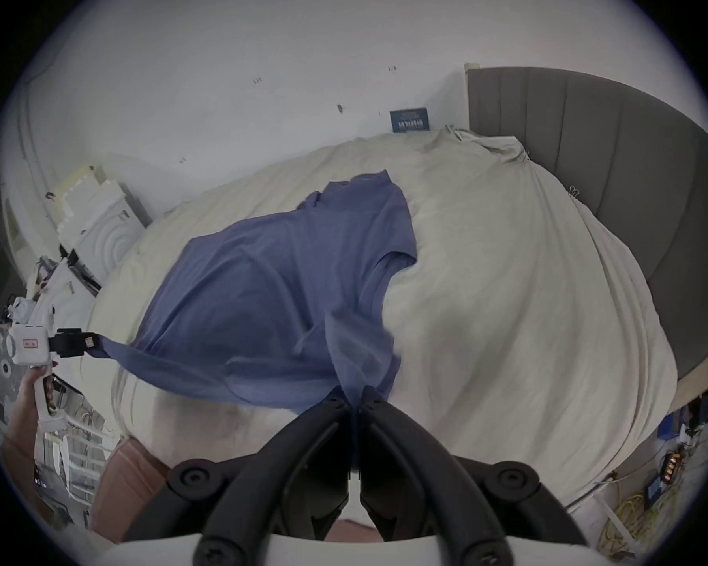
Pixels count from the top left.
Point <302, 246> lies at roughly 38 centimeters from the camera.
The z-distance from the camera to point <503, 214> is 32 centimeters.
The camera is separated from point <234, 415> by 23 centimeters.
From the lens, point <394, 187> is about 43 centimeters away.
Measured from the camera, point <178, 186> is 108 centimeters away.
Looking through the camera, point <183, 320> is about 35 centimeters away.
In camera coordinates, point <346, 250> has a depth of 35 centimeters.
